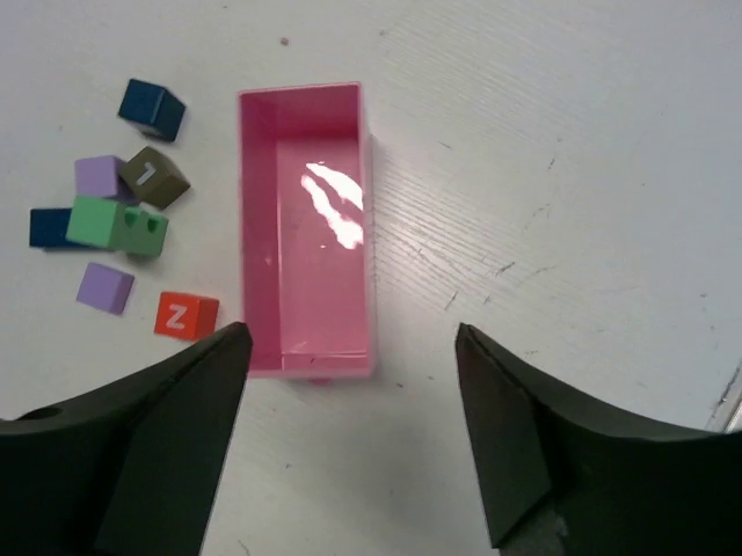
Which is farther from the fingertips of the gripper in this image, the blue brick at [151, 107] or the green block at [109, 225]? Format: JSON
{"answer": "blue brick"}
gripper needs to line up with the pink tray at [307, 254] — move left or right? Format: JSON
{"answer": "left"}
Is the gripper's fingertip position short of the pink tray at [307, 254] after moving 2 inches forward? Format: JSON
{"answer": true}
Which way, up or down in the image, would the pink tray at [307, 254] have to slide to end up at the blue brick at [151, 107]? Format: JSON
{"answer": "up"}
